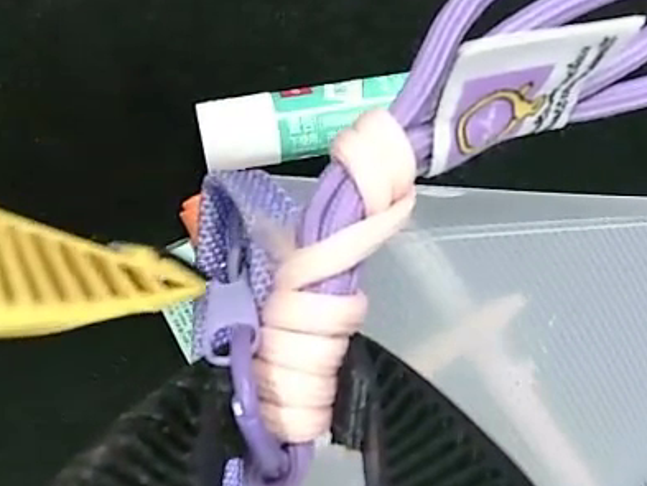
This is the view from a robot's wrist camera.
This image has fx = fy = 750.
Seen from the camera, which is farther off, the surface at 101,17 or the surface at 328,279?
=> surface at 101,17
Seen from the camera, which is farther off, the surface at 157,88 or the surface at 65,290?
=> surface at 157,88
Seen from the camera, which is farther off, the surface at 422,135 or the surface at 287,46?
=> surface at 287,46
What's the camera depth reading for the surface at 163,81, in metres? Digits only.
=> 0.222
Estimate the true distance between the surface at 287,46 and the surface at 101,17. Use metres. Digits only.
=> 0.053
